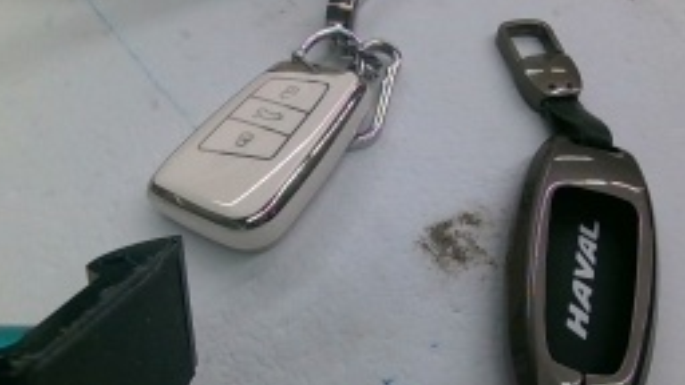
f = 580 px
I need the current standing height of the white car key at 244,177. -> 2.0 cm
